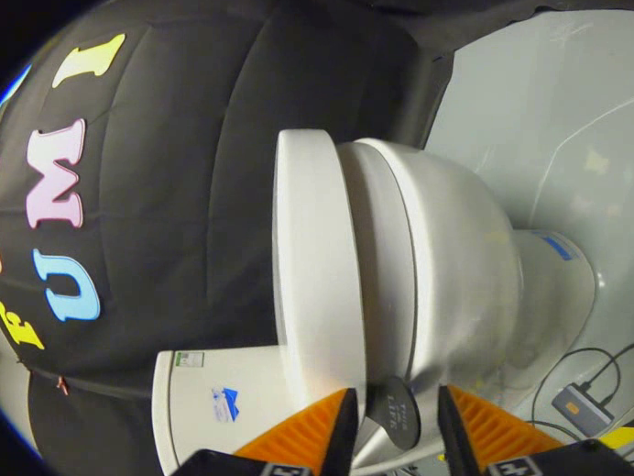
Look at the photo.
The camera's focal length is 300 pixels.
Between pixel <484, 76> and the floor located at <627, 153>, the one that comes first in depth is the floor located at <627, 153>.
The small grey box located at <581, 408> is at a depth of 9.8 in.
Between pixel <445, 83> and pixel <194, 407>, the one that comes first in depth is pixel <194, 407>.
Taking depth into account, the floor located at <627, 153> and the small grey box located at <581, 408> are 18.8 in apart.
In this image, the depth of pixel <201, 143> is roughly 28.5 in.
